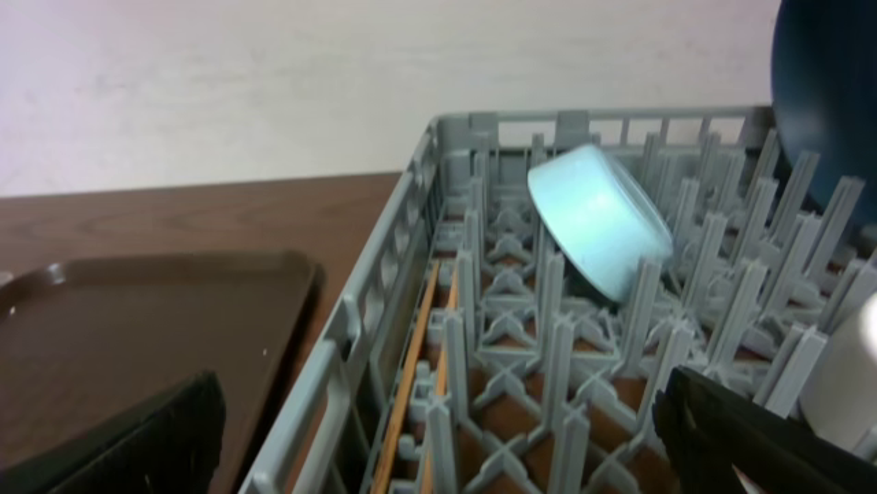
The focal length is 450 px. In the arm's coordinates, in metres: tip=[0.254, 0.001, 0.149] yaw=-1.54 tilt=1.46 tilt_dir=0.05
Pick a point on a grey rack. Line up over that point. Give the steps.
Grey rack: pixel (754, 295)
Spot straight below the gripper: below the picture
Error right in the picture ≈ 0.168 m
Error up in the picture ≈ 0.134 m
Picture right, in the arm's axes = (cos(yaw), sin(yaw)) = (cos(-1.54), sin(-1.54)) = (0.031, -1.000)
Picture up, in the arm's axes = (-sin(yaw), cos(yaw)) = (1.000, 0.031)
Move = error right · picture right + error up · picture up = 0.168 · (0.031, -1.000) + 0.134 · (1.000, 0.031) = (0.139, -0.164) m
New position = tip + move = (0.254, 0.001) + (0.139, -0.164) = (0.393, -0.163) m
Distance to move = √(0.139² + (-0.164)²) = 0.215 m
Lined up before moving (within 0.02 m)? 0.215 ≥ 0.02, so no
